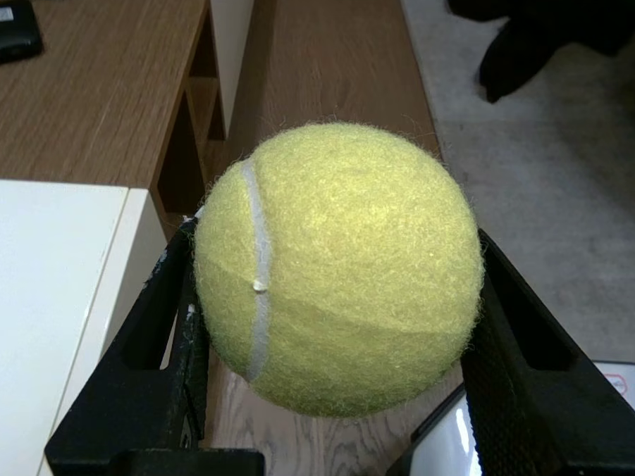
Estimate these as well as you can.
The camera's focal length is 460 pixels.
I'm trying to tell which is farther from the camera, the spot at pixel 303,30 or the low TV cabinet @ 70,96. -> spot at pixel 303,30
